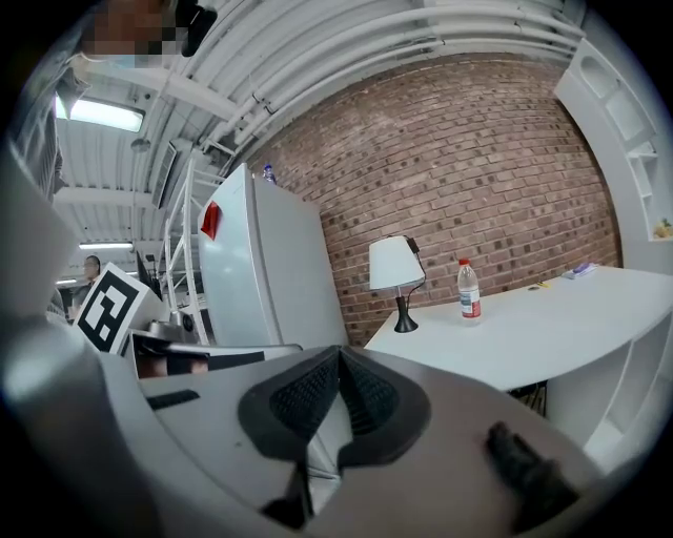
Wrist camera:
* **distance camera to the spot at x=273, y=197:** 65.8 cm.
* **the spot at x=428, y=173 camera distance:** 78.0 cm.
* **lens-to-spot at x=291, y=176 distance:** 120.8 cm.
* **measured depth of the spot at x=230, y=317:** 57.8 cm.
